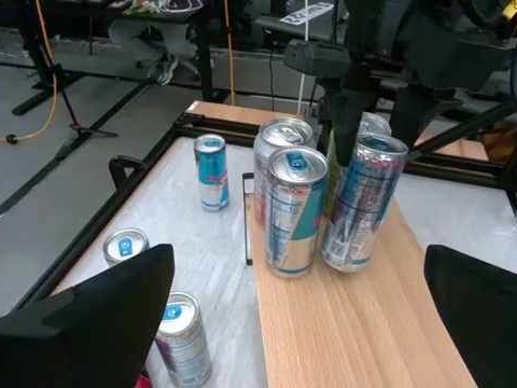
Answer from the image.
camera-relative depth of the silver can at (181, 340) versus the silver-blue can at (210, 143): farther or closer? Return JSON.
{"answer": "closer"}
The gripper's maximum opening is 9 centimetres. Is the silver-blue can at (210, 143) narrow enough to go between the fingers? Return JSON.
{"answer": true}
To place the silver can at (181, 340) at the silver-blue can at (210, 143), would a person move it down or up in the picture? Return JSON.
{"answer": "up"}
